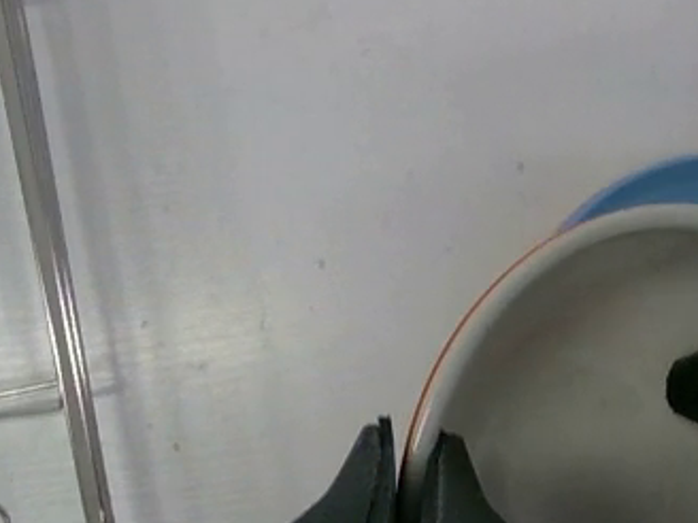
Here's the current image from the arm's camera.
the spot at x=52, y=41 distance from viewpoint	43.7 centimeters
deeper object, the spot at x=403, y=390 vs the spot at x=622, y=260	the spot at x=403, y=390
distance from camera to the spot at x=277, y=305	41.2 centimeters
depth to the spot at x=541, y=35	43.9 centimeters
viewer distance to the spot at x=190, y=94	43.2 centimeters
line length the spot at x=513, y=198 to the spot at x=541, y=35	9.0 centimeters
